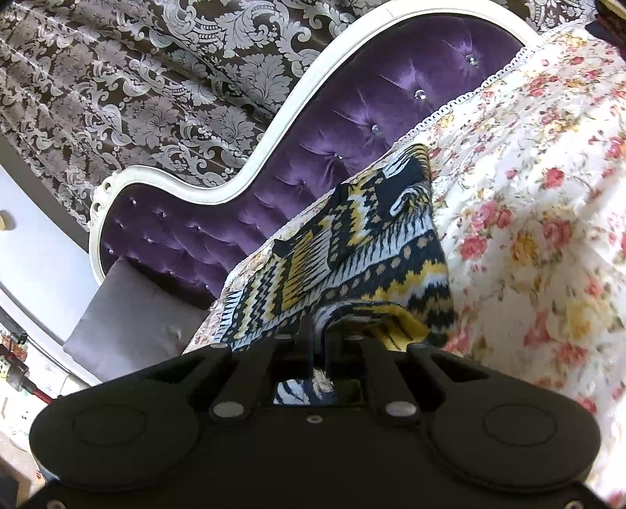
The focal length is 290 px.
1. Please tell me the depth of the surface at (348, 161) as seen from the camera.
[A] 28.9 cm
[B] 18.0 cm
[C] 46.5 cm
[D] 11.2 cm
[C]
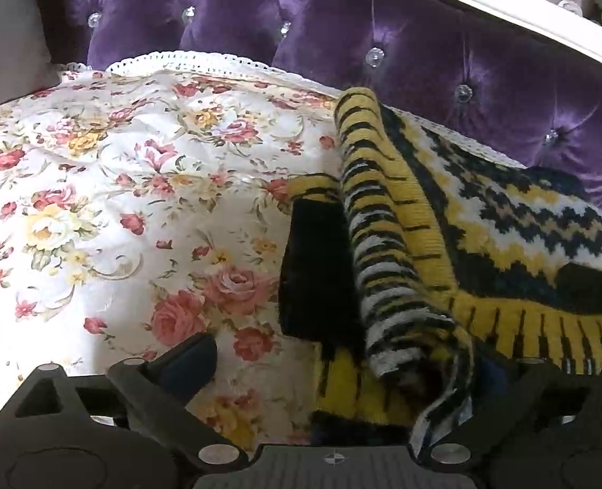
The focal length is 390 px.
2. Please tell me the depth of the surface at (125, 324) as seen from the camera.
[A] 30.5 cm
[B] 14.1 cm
[B]
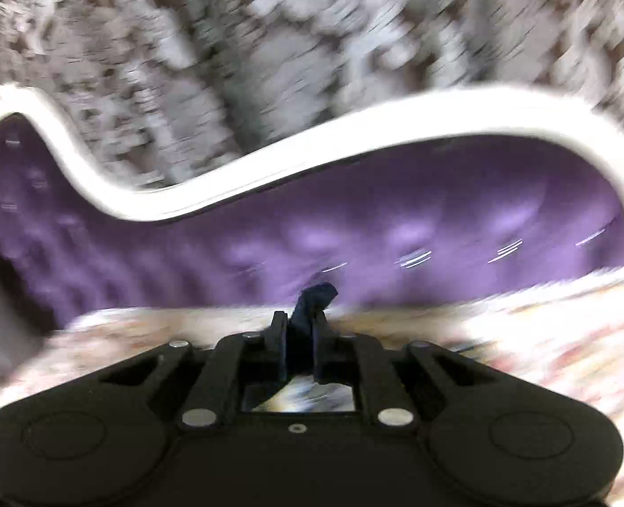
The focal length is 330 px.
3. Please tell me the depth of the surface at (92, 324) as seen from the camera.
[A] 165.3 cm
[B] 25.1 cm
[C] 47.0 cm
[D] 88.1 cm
[C]
